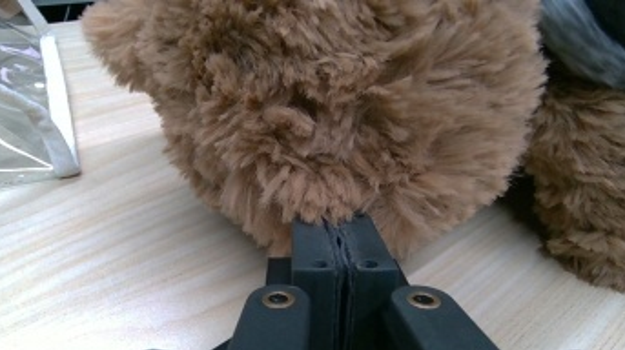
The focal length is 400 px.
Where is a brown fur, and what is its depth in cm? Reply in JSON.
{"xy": [604, 157], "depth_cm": 15.2}
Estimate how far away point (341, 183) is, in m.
0.100
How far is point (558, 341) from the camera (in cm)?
14.8
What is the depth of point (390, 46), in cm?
8.9
